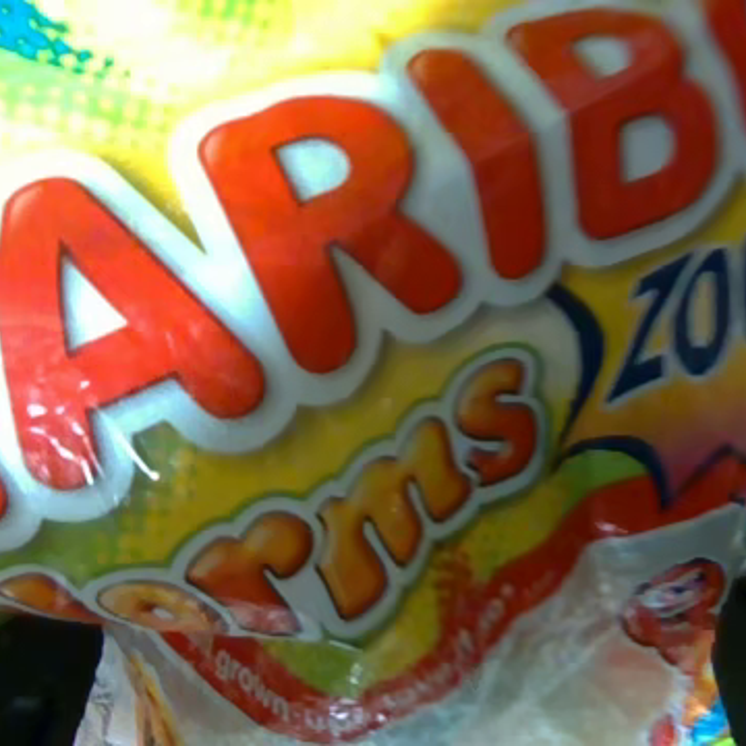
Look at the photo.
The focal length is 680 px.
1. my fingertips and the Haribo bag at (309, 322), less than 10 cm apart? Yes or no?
yes
